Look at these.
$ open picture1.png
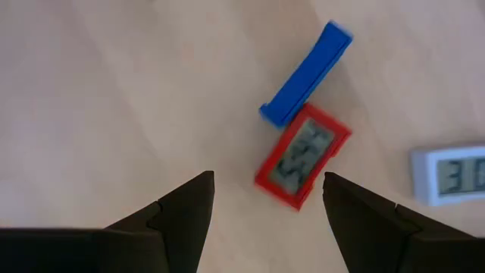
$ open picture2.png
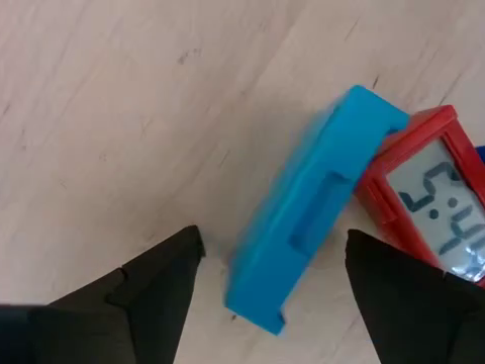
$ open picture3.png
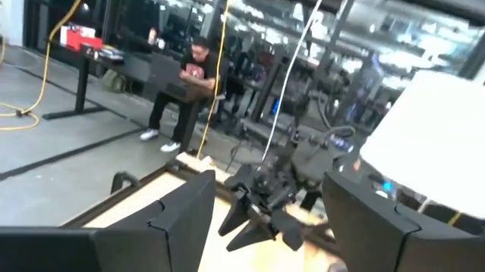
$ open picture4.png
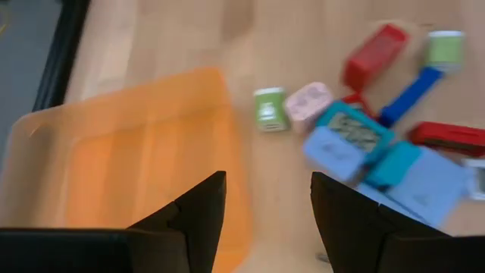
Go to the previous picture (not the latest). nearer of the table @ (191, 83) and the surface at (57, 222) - The surface at (57, 222).
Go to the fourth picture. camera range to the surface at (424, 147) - 9.2 inches.
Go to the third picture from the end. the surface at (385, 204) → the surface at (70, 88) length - 4.0 inches.
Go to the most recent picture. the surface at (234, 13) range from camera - 13.6 inches.
